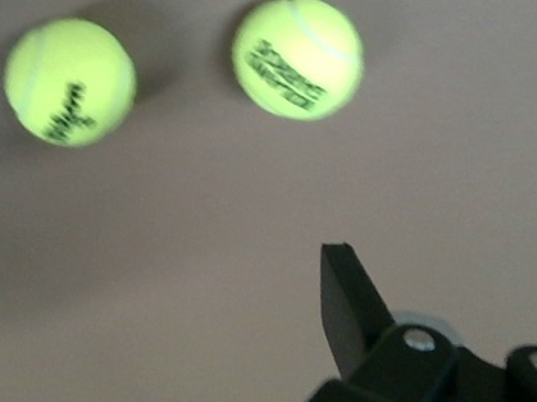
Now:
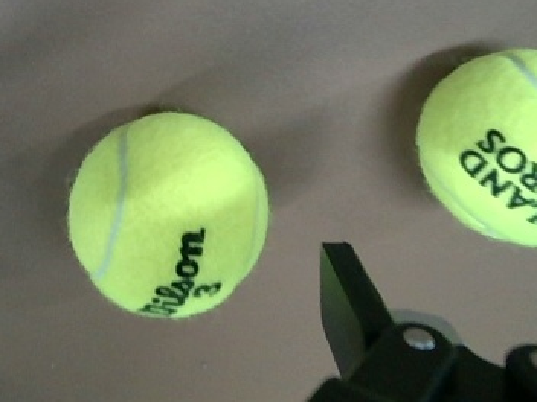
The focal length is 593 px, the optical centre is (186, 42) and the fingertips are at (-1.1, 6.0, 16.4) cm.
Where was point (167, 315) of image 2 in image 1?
[64, 142]
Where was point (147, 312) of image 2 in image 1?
[51, 139]
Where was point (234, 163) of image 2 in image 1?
[108, 50]
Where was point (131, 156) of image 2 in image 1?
[45, 40]
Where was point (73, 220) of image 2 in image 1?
[9, 78]
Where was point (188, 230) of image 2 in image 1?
[74, 83]
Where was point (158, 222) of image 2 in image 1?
[57, 78]
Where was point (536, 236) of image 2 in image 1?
[292, 110]
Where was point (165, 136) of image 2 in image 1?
[67, 30]
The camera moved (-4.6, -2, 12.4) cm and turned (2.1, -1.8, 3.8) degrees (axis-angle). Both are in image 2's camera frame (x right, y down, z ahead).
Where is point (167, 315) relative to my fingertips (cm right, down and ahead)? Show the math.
Same point in image 1: (64, 142)
Lens distortion: small
Corrected for the turn = (64, 142) rotated by (-2.1, 1.8, -3.8) degrees = (90, 171)
Disparity in y = 171 - 315 = -144 px
Pixels from centre = 171 - 42 = 129 px
Depth = (focal length * move down - pixels from centre * move ahead) / disparity = (593 * (-2) - 129 * 12.4) / (-144) = (-1186 - 1599.6) / (-144) = -2785.6 / (-144) = 19.3 cm
Right of the camera: about -0.6 cm
Down from the camera: about 9.1 cm
From the fingertips = (right, down, depth) - fingertips = (-0.6, 9.1, 19.3) - (-1.1, 6.0, 16.4) = (0.5, 3.1, 2.9) cm
Between the fingers? no
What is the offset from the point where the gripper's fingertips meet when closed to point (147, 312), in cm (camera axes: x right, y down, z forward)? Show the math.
Same point in image 1: (51, 139)
Lens distortion: small
Corrected for the turn = (51, 139) rotated by (-2.1, 1.8, -3.8) degrees = (77, 169)
Disparity in y = 169 - 312 = -143 px
Pixels from centre = 169 - 42 = 127 px
Depth = (focal length * move down - pixels from centre * move ahead) / disparity = (593 * (-2) - 127 * 12.4) / (-143) = (-1186 - 1574.8) / (-143) = -2760.8 / (-143) = 19.3 cm
Right of the camera = (x - centre x) * depth / focal length = (147 - 186) * 19.3 / 593 = -1.3 cm
Down from the camera = (y - centre y) * depth / focal length = (312 - 42) * 19.3 / 593 = 8.8 cm
From the fingertips = (right, down, depth) - fingertips = (-1.3, 8.8, 19.3) - (-1.1, 6.0, 16.4) = (-0.2, 2.8, 2.9) cm
Between the fingers? no
